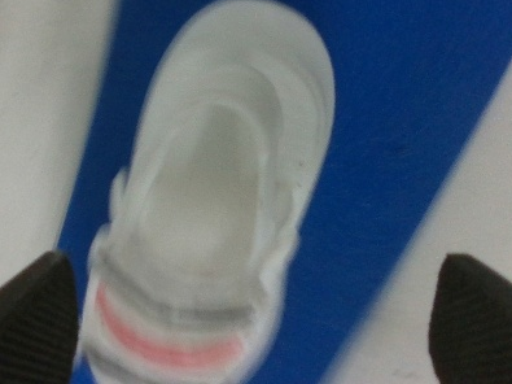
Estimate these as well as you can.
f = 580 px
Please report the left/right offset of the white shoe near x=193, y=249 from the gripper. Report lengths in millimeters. left 13 mm
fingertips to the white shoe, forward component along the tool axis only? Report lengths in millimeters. 54 mm
